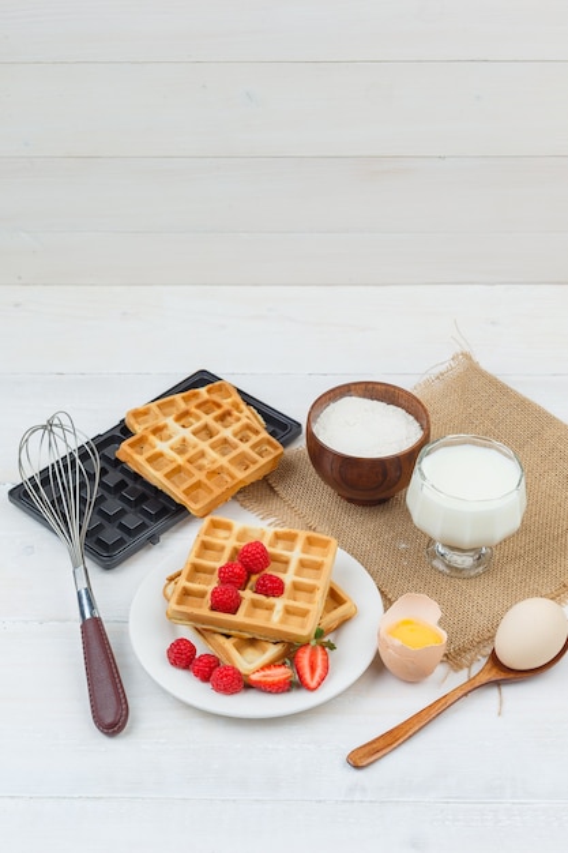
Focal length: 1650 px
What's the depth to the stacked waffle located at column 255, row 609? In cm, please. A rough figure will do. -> 124 cm
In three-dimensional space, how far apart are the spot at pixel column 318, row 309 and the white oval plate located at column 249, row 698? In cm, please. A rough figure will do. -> 61 cm
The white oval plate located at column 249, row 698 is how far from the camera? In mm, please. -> 1198 mm
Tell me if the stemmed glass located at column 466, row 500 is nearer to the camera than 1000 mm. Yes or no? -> no
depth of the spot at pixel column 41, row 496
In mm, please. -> 1398 mm
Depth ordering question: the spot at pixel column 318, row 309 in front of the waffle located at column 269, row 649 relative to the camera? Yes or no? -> no
